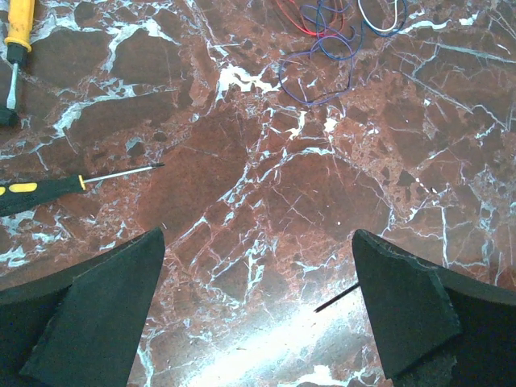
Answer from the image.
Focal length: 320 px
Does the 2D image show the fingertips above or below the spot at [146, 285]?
above
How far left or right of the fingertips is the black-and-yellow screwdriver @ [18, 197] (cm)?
19.2 centimeters to the left
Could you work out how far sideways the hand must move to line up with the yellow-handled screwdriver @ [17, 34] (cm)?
20.9 centimeters to the left
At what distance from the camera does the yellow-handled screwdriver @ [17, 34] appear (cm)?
27.9 centimeters
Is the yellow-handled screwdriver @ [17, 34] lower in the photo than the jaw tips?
no
